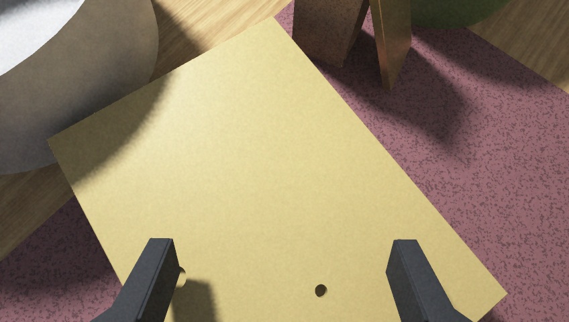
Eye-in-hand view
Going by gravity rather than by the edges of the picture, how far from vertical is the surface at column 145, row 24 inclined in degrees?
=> 4°.
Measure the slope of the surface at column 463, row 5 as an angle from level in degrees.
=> 81°.
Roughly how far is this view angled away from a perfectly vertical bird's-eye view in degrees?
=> 18°.
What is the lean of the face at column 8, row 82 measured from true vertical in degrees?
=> 0°.
